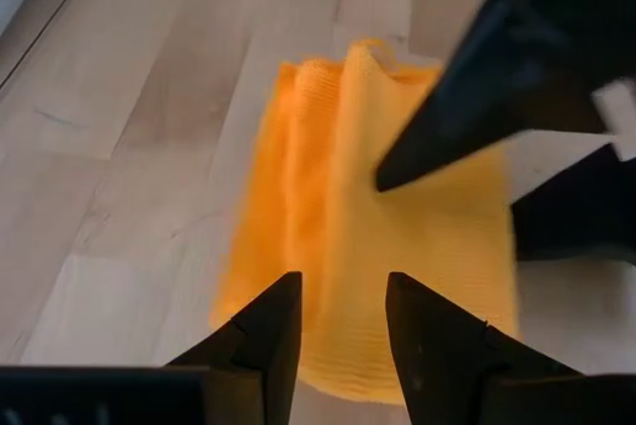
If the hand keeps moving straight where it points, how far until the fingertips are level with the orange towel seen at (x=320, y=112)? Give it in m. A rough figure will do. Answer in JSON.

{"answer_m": 0.08}

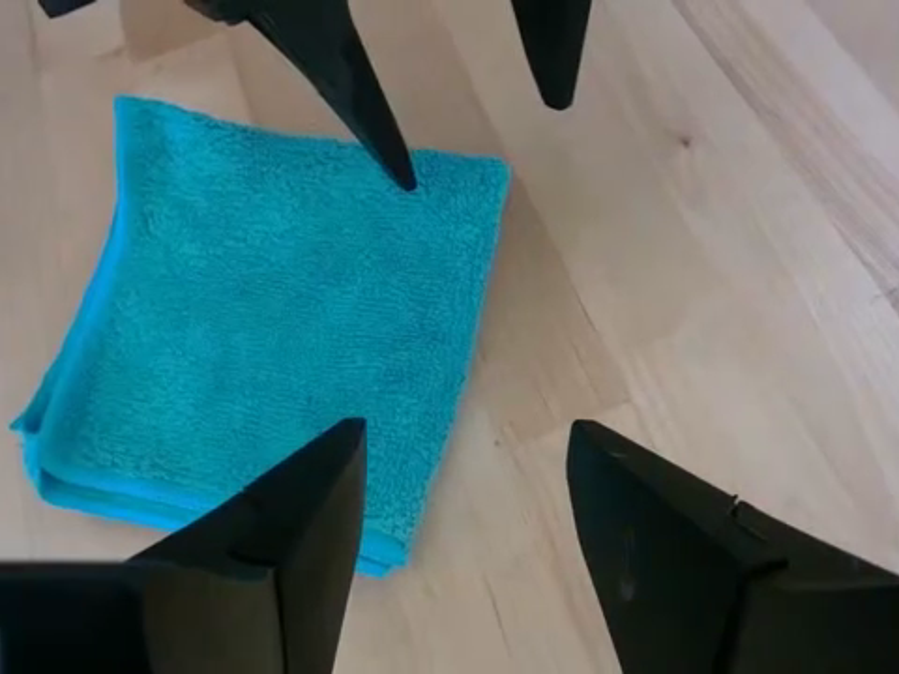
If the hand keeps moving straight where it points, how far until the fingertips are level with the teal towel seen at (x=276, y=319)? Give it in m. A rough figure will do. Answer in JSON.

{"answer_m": 0.11}

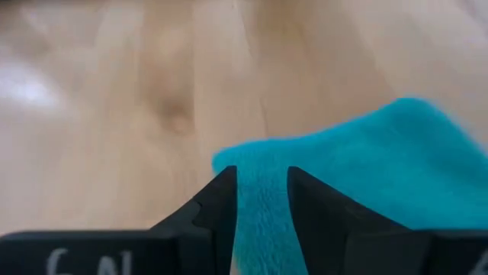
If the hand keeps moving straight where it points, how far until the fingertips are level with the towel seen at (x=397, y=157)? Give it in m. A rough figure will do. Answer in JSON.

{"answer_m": 0.03}

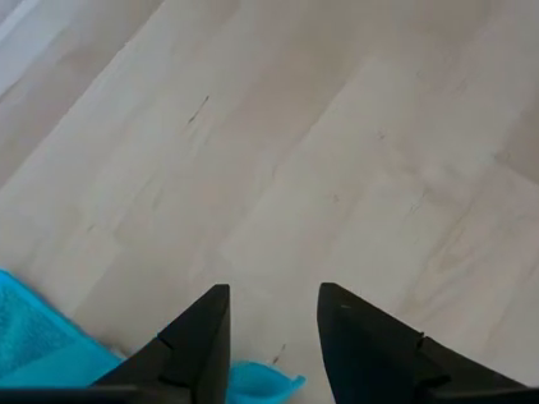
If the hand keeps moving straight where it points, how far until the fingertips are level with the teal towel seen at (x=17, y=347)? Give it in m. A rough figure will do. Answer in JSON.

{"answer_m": 0.10}

